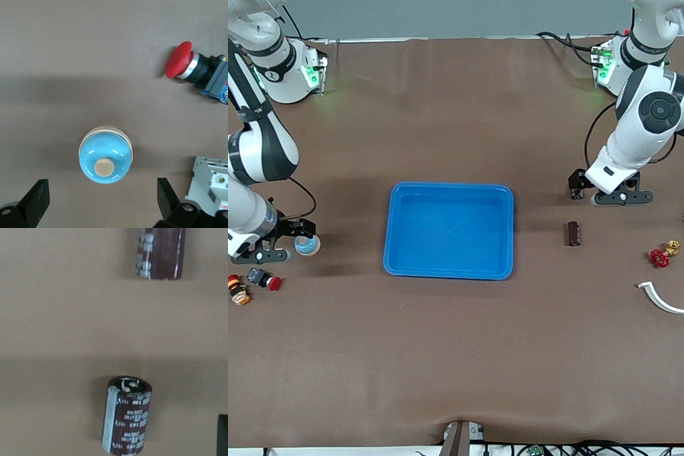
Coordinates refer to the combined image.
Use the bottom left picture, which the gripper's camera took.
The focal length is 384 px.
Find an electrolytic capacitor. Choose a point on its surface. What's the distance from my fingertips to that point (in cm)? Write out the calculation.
Where the fingertips would meet: pixel (104, 435), depth ≈ 16.4 cm
Electrolytic capacitor: pixel (127, 416), depth ≈ 24.8 cm
Ahead = object depth - fingertip depth = 24.8 - 16.4 = 8.4 cm
Right of the fingertips ≈ 1.0 cm
Down from the fingertips ≈ 2.0 cm
Straight-line distance = sqrt(ahead^2 + right^2 + down^2) = sqrt(8.4^2 + 1.0^2 + 2.0^2) = 8.7 cm
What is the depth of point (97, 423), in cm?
28.1
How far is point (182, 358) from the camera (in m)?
0.271
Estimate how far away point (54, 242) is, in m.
0.254
